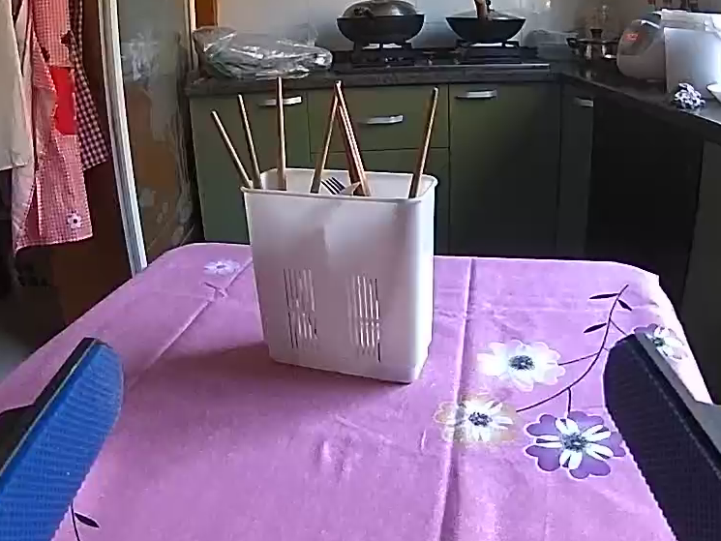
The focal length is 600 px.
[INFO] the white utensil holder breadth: 14.3 cm
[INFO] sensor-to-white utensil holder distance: 44.6 cm
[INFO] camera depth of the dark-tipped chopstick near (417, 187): 44.2 cm
